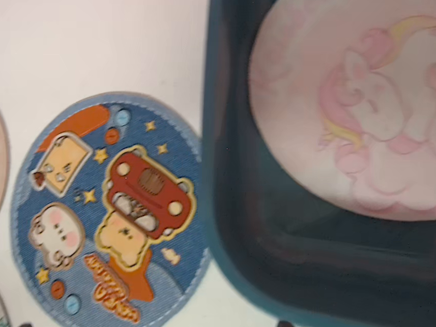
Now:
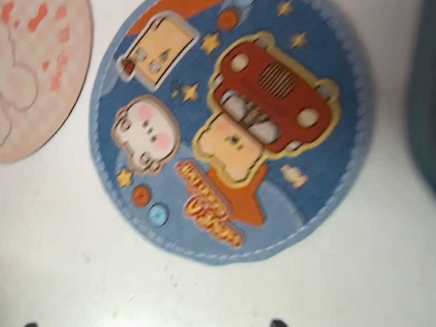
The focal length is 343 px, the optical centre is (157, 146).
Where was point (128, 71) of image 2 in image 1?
[39, 183]
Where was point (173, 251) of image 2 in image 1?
out of view
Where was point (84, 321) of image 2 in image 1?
out of view
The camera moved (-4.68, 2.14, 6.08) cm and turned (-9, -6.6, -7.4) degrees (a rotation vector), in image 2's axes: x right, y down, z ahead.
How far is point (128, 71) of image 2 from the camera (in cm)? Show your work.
Match in image 1: (39, 183)
Lens distortion: small, but non-square pixels can throw off triangulation
Depth ~ 25.2 cm
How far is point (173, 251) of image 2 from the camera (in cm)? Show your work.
Match in image 1: out of view, so can't triangulate
Depth ~ 22.4 cm
